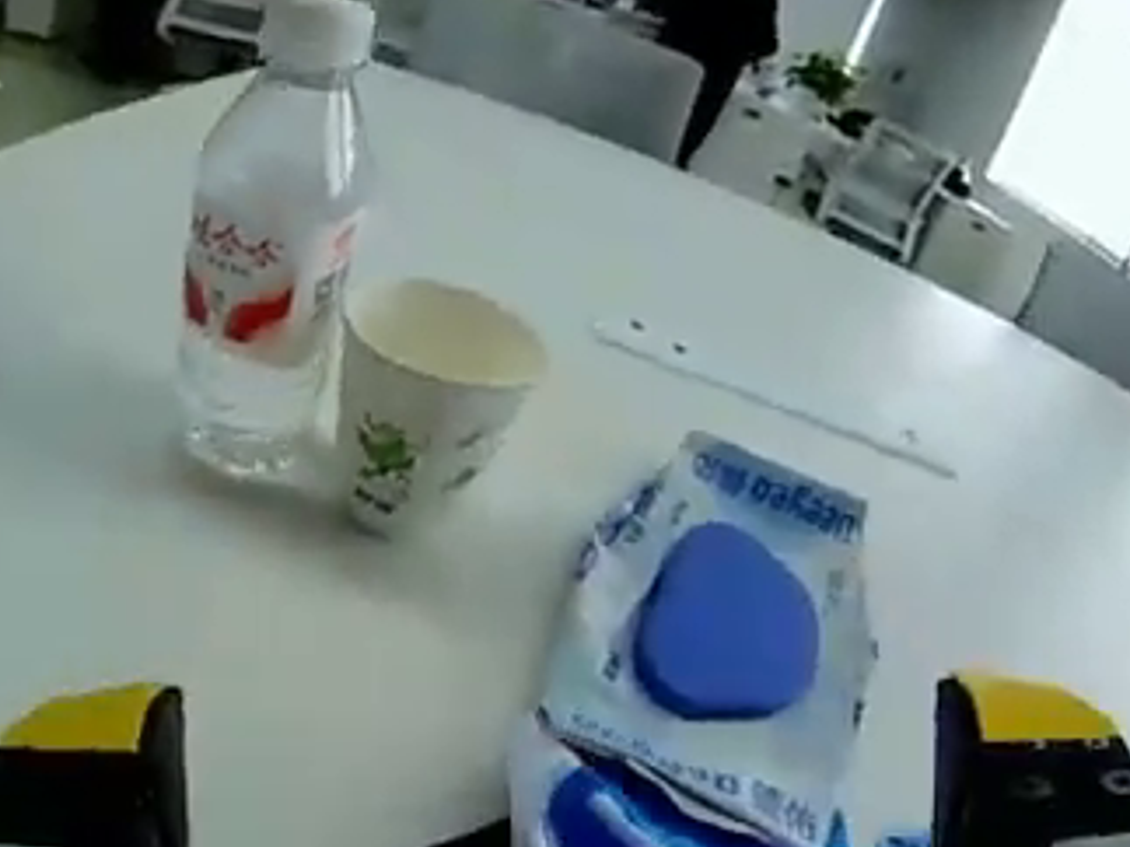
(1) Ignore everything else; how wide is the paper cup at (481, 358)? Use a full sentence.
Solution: The real-world width of the paper cup at (481, 358) is close to 0.060 m.
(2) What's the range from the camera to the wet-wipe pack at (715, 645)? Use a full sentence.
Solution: The z-distance from the camera to the wet-wipe pack at (715, 645) is 0.258 m.
